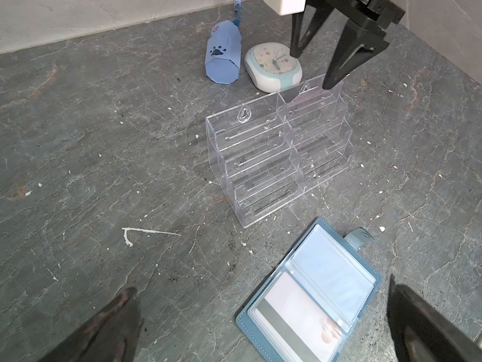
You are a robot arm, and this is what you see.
Which edge of the blue paper pouch, left or right as the camera sees it, should a person grab to hold it at the end nearest the gripper? Return JSON. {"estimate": "right"}
From the camera's view, if the gripper moved a little rightward, would the space between it and the blue paper pouch get larger or smaller? Return JSON. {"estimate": "larger"}
